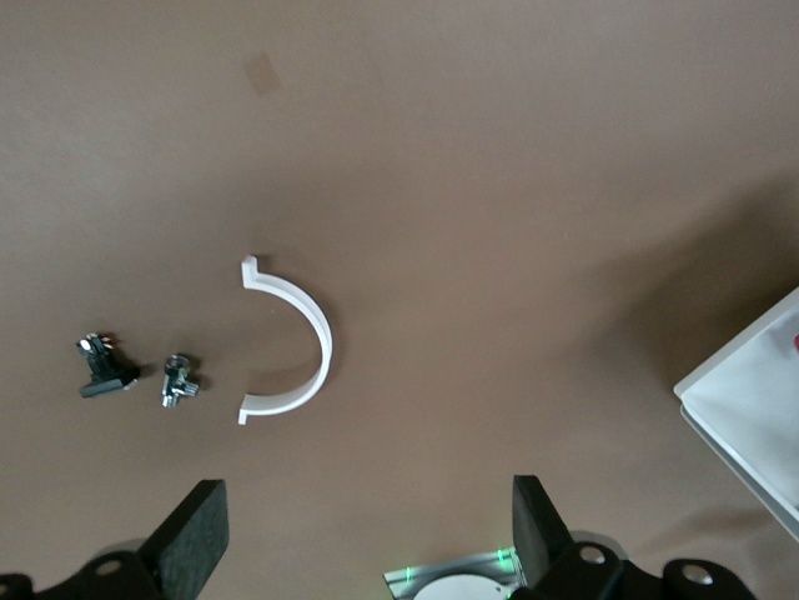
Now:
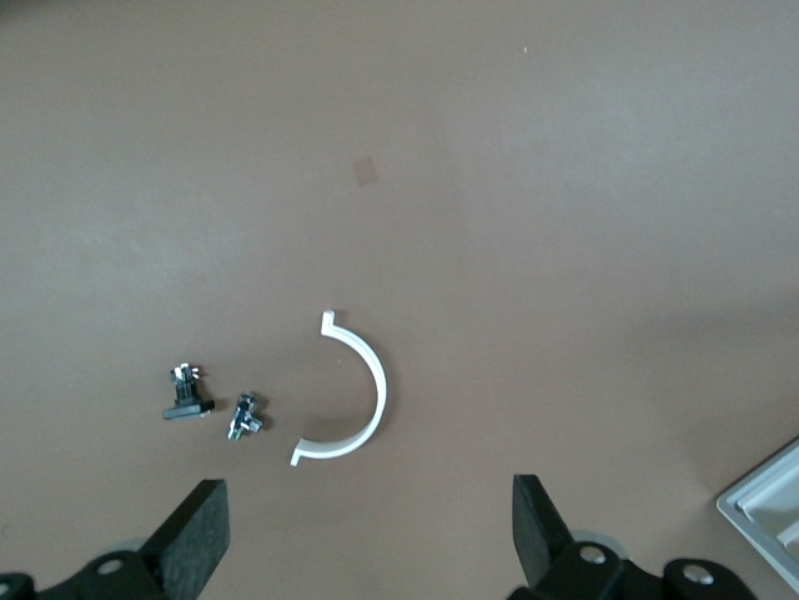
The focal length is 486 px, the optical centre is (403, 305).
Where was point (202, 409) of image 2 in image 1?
[125, 382]
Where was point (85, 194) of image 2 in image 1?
out of view
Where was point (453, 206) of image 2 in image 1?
[383, 113]
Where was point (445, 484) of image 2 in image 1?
[406, 420]
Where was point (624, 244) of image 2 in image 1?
[594, 143]
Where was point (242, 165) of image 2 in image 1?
[94, 78]
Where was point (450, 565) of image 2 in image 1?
[419, 490]
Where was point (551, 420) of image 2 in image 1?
[514, 347]
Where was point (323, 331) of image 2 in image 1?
[247, 285]
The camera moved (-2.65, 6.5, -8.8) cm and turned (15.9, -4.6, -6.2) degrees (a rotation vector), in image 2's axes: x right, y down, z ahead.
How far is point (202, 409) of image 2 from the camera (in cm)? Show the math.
Match in image 1: (125, 382)
Lens distortion: small
With the camera's turn undone = (125, 382) rotated by (-15.9, 4.6, 6.2) degrees = (142, 493)
Disparity in y = 493 - 409 = 84 px
Pixels from centre = 493 - 305 = 188 px
Depth = (focal length * move down - pixels from centre * move ahead) / disparity = (486 * 6.5 - 188 * (-8.8)) / 84 = (3159 - (-1654.4)) / 84 = 4813.4 / 84 = 57.3 cm
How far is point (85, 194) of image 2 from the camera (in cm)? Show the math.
Match in image 1: out of view, so can't triangulate
Estimated depth ≈ 57.5 cm
